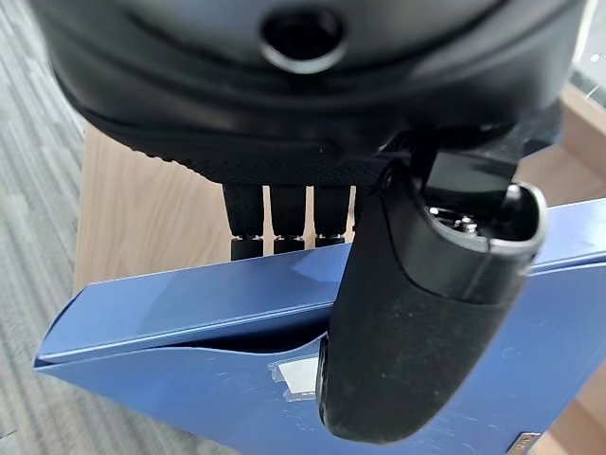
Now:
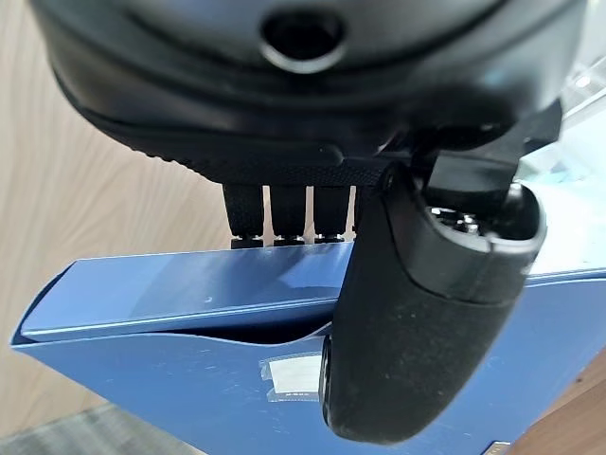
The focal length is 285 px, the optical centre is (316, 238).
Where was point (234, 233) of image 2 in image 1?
on the gripper
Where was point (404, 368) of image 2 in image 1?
on the gripper
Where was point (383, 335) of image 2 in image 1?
on the gripper
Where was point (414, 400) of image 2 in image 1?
on the gripper
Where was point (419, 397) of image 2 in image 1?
on the gripper
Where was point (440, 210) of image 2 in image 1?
on the gripper
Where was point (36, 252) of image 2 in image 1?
hidden
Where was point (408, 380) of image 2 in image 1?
on the gripper
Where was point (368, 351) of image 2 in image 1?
on the gripper
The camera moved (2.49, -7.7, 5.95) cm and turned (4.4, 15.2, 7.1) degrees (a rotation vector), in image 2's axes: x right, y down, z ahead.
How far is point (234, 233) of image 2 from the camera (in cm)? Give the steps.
In image 1: it moves with the camera, so can't triangulate
Depth ≈ 15.4 cm
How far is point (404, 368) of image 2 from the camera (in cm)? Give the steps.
In image 1: it moves with the camera, so can't triangulate
Depth ≈ 6.8 cm
